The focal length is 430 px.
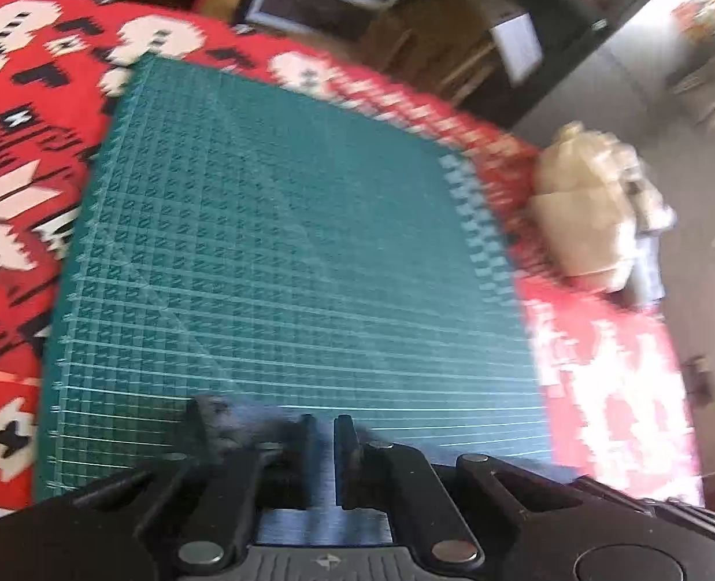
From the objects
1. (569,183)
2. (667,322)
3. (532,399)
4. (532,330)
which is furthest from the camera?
(667,322)

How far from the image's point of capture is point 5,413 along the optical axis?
123 mm

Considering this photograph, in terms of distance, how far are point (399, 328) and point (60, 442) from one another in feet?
0.62

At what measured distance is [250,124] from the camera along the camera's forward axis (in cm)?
27.0

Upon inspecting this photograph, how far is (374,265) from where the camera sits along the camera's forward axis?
263 millimetres

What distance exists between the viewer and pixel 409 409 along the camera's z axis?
0.743 feet

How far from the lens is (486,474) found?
86mm

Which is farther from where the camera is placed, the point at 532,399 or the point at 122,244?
the point at 532,399

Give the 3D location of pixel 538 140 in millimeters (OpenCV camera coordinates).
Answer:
(683, -569, 1442)

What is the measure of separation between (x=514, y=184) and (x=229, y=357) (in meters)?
0.37

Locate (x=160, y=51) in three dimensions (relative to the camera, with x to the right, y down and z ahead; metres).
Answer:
(-0.146, -0.188, 0.267)

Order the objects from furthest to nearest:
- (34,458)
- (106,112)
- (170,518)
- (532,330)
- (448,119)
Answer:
(448,119) → (532,330) → (106,112) → (34,458) → (170,518)

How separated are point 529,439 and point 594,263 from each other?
0.19 metres

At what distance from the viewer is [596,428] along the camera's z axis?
31.8 cm

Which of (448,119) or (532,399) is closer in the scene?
(532,399)

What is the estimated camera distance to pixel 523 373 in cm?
29.3

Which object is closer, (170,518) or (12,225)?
(170,518)

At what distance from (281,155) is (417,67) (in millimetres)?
1249

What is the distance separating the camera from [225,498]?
0.234 feet

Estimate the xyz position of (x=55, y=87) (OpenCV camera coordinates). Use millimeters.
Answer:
(-190, -137, 203)

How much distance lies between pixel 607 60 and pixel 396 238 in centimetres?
135.9

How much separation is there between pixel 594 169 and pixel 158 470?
45.4cm

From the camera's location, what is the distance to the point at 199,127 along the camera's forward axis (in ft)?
0.81
